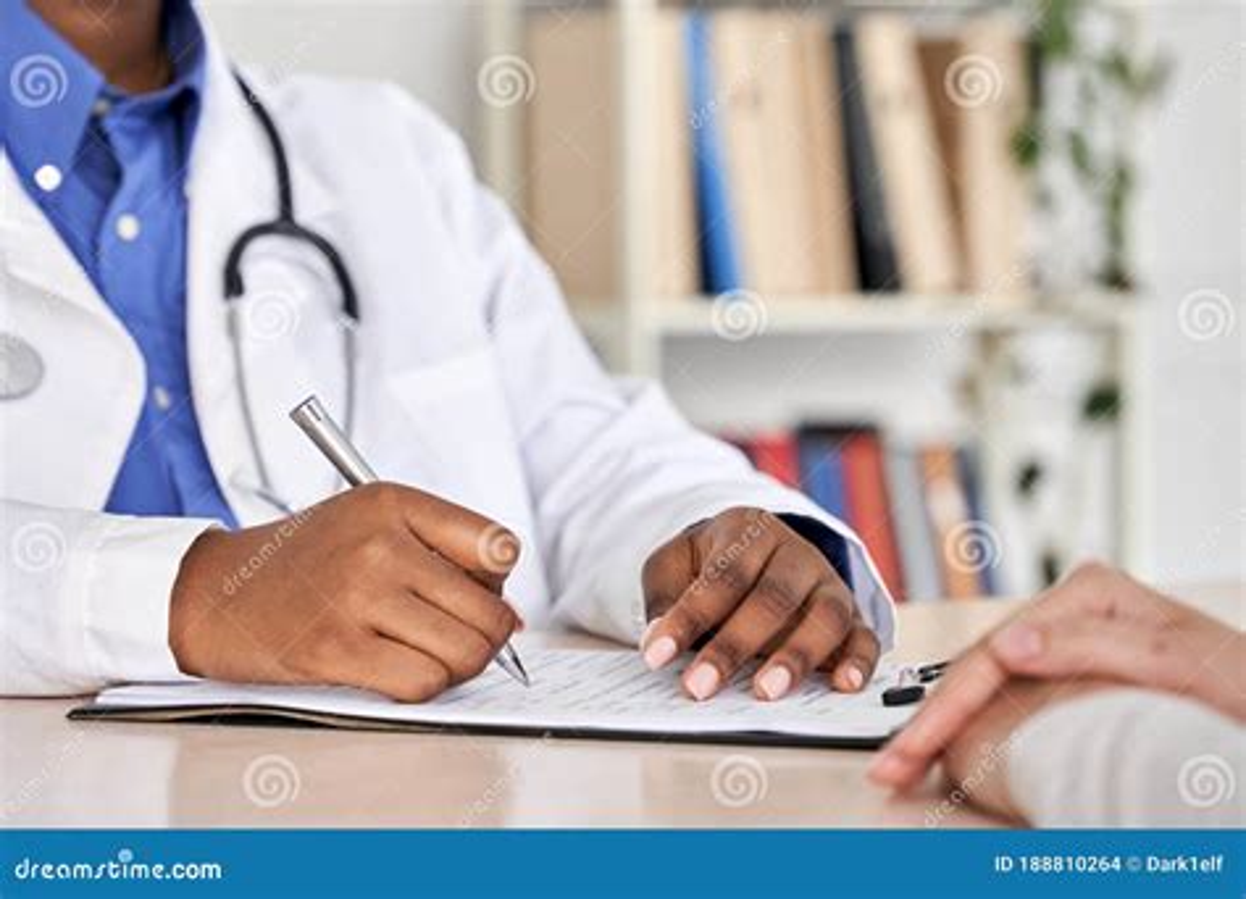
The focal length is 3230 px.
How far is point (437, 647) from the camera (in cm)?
113.7
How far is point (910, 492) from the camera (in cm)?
220.8
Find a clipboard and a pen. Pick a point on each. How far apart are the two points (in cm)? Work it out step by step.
Clipboard: at (542, 705), depth: about 113.4 cm
Pen: at (366, 474), depth: about 120.7 cm
Offset in the image plane: about 10.5 cm
Depth offset = 120.7 - 113.4 = 7.3 cm
Straight-line distance = sqrt(offset in the image plane^2 + depth offset^2) = sqrt(10.5^2 + 7.3^2) = 12.8 cm
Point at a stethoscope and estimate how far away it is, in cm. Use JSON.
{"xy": [240, 287], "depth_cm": 147.4}
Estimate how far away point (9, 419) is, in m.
1.409
